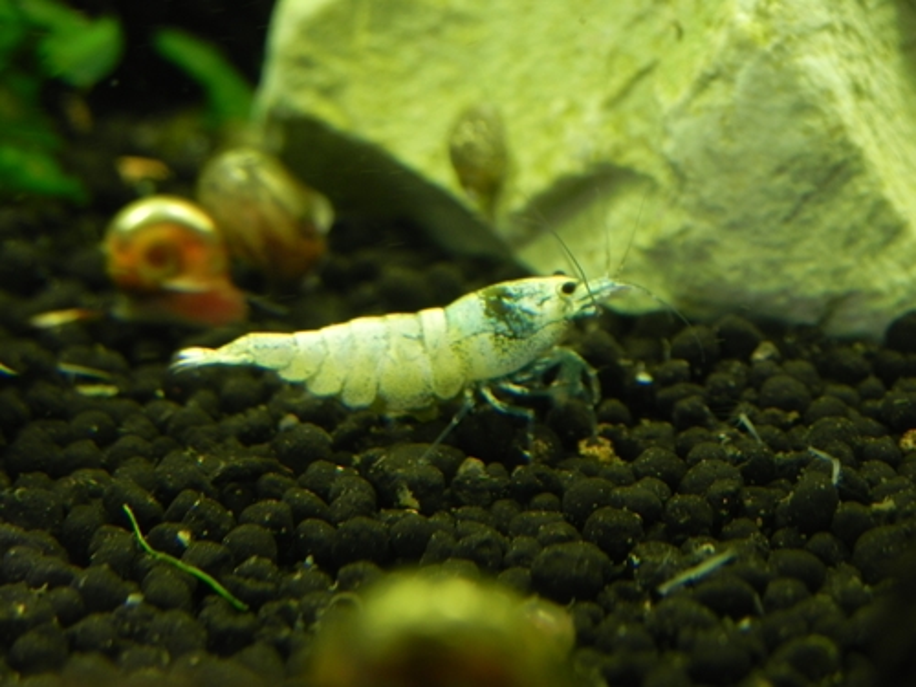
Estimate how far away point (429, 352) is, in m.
0.16
